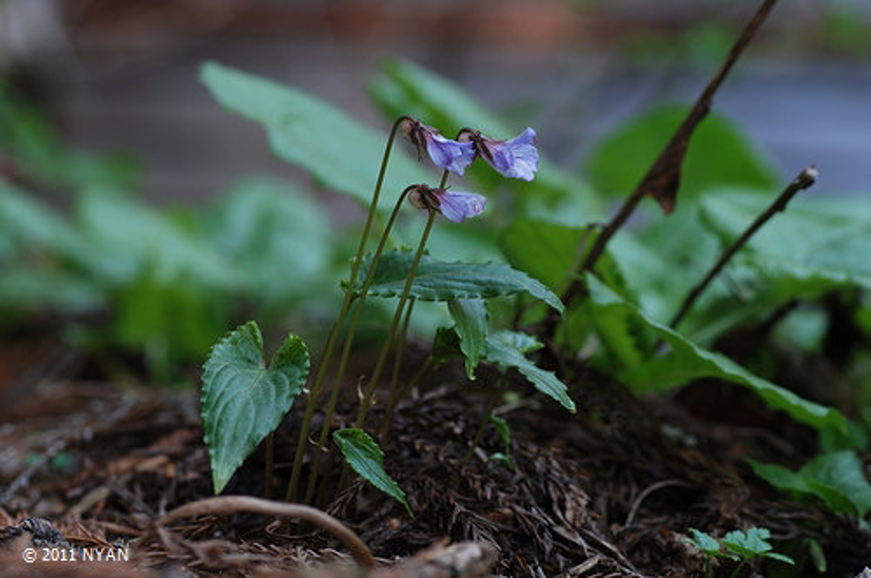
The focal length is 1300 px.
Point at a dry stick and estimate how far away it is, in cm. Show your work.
Pixel: (272, 512)
Opposite edges: (157, 519), (364, 544)
Apparent size = √((364 − 157)² + (544 − 519)²) = 209 px
Actual size ≈ 4.5 cm
Distance = focal length × actual size / apparent size = 1300 × 4.5 / 209 = 28.0 cm
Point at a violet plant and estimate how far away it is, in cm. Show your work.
Pixel: (373, 274)
Opposite edges: (216, 490), (537, 152)
Apparent size = √((537 − 216)² + (490 − 152)²) = 466 px
Actual size ≈ 11.0 cm
Distance = focal length × actual size / apparent size = 1300 × 11.0 / 466 = 30.7 cm
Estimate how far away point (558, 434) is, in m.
0.395
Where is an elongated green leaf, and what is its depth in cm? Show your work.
Pixel: (704, 366)
Opposite edges: (591, 305), (845, 430)
Apparent size = √((845 − 591)² + (430 − 305)²) = 283 px
Actual size ≈ 8.2 cm
Distance = focal length × actual size / apparent size = 1300 × 8.2 / 283 = 37.7 cm
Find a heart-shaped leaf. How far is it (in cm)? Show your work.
Pixel: (452, 279)
Opposite edges: (361, 272), (558, 298)
Apparent size = √((558 − 361)² + (298 − 272)²) = 199 px
Actual size ≈ 4.8 cm
Distance = focal length × actual size / apparent size = 1300 × 4.8 / 199 = 31.4 cm
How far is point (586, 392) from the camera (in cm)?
38.0
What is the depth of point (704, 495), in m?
0.374
